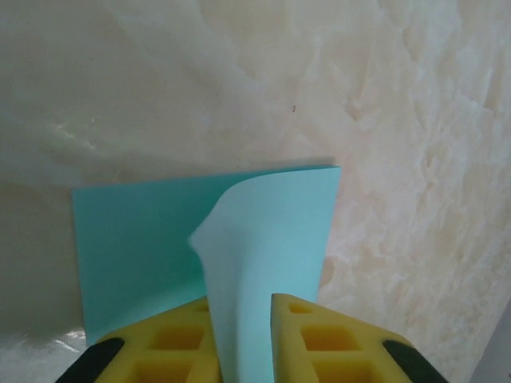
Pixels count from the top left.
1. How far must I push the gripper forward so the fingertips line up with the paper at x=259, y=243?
2.7 centimetres
